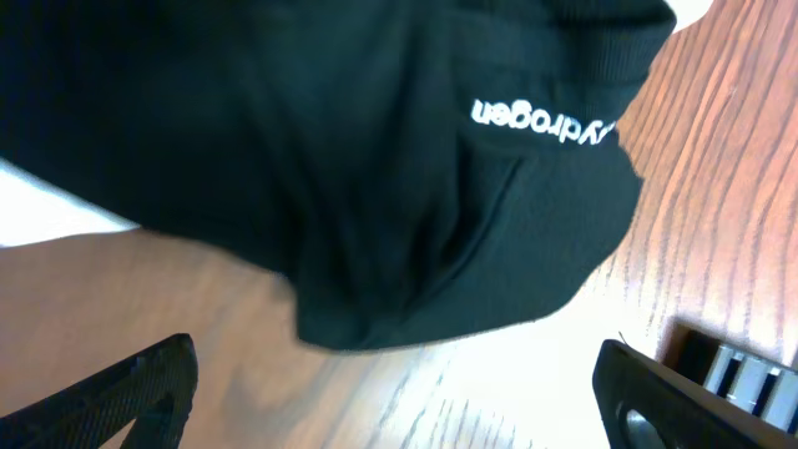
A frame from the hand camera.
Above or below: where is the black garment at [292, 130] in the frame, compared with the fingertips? above
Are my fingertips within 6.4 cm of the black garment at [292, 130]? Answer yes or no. no
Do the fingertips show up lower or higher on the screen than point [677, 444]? higher
